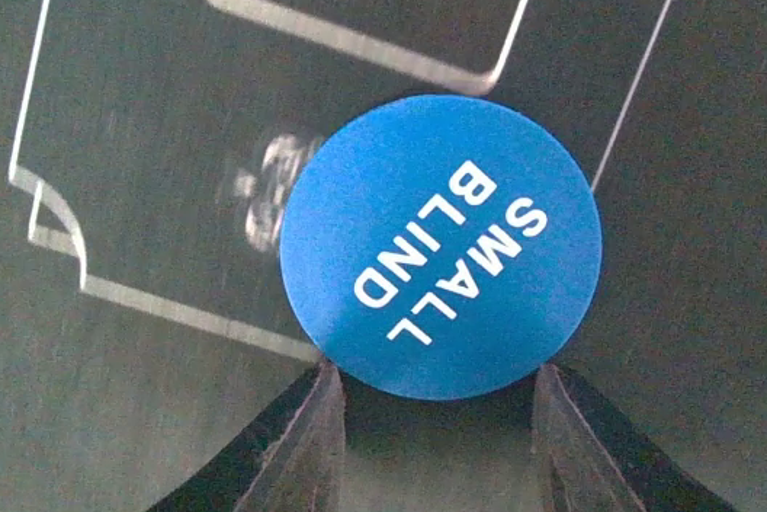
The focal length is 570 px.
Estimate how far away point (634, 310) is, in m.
0.093
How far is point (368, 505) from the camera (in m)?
0.100
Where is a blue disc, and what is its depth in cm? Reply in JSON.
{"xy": [440, 233], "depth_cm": 8.2}
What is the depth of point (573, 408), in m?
0.073
